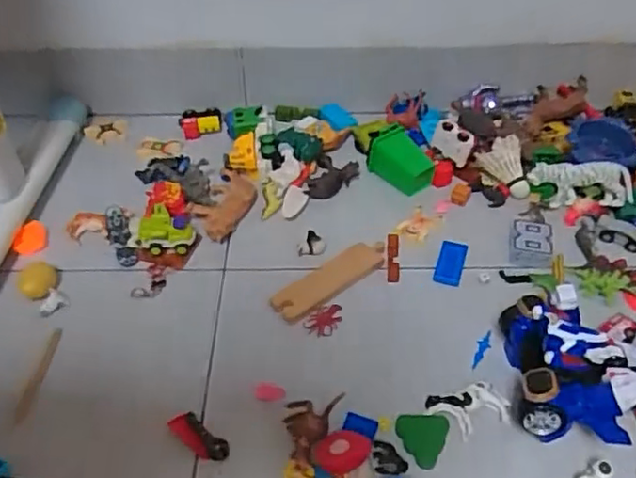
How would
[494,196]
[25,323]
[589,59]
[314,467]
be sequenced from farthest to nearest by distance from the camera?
[589,59], [494,196], [25,323], [314,467]

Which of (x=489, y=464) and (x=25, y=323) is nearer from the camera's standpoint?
(x=489, y=464)

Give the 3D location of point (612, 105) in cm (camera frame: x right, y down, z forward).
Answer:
(47.3, -21.3, 97.8)

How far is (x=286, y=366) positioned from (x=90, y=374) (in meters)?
0.209

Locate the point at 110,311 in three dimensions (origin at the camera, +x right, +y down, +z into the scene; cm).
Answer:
(-23.9, 8.4, 70.2)

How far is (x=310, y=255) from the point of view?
0.757 metres

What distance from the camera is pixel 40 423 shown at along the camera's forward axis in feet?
1.978

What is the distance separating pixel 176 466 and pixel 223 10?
89.9cm

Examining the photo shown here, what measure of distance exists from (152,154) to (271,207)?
0.221 m

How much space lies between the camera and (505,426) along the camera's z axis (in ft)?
1.928

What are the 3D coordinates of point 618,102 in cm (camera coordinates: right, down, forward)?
(48.0, -21.9, 97.5)

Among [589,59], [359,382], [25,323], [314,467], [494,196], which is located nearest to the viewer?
[314,467]

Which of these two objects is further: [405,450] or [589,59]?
[589,59]

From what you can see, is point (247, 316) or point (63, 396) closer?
point (63, 396)

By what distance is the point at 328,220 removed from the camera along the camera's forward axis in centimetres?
80.0

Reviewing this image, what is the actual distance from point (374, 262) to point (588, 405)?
29.5 cm

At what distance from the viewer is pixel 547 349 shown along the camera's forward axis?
54.4 cm

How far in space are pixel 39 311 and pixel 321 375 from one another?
331 mm

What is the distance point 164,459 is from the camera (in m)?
0.575

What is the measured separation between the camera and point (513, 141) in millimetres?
833

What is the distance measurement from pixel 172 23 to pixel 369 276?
712mm

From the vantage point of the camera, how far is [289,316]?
690mm

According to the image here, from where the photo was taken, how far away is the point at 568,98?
0.920m
